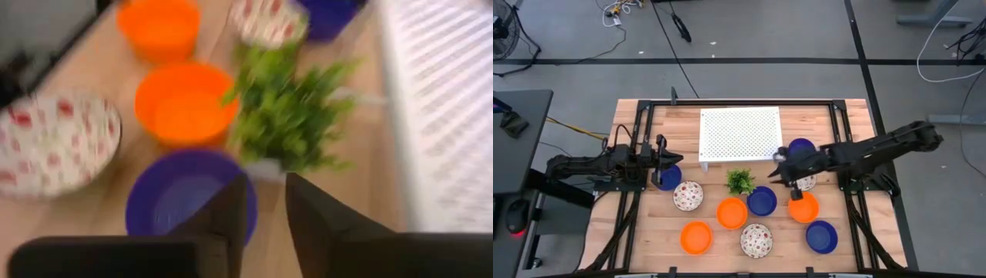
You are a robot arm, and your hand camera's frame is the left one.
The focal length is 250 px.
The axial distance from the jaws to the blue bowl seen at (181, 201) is one hundred twenty-nine millimetres.
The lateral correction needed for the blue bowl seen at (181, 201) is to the left.
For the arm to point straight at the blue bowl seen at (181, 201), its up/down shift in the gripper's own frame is ninety-six millimetres down.
